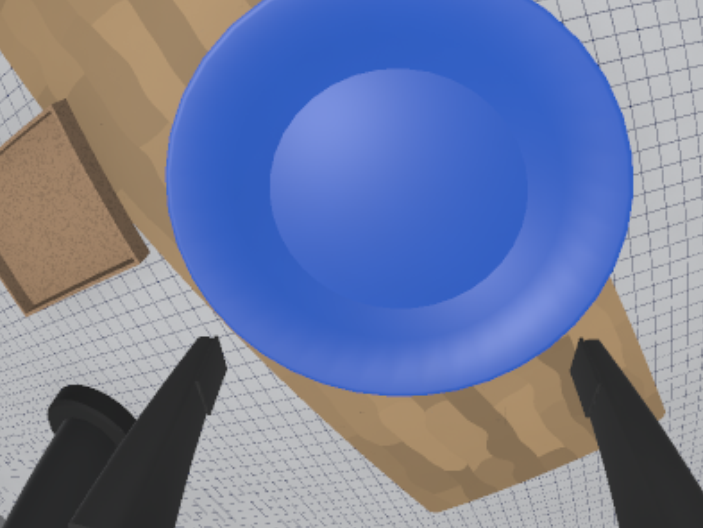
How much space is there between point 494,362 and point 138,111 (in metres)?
0.240

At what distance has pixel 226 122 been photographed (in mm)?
225

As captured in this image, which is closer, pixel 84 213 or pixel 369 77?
pixel 369 77

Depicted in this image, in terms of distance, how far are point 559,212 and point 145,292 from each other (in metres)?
0.250

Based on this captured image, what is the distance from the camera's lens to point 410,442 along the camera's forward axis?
0.342m

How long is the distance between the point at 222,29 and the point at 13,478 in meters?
0.579

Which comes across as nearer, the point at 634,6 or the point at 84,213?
the point at 634,6

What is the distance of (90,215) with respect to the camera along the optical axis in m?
0.272

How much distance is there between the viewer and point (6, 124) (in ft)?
0.827

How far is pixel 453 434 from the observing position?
33.3 cm

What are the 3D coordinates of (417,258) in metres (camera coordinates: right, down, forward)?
(0.035, -0.003, 0.262)

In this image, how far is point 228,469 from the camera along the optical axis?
38.6cm

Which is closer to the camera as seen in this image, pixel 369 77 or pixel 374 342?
pixel 369 77

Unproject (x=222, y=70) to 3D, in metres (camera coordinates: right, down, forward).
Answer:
(-0.059, -0.086, 0.206)

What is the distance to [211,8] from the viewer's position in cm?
21.1

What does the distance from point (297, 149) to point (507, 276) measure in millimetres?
129

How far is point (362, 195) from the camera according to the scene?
9.76 inches
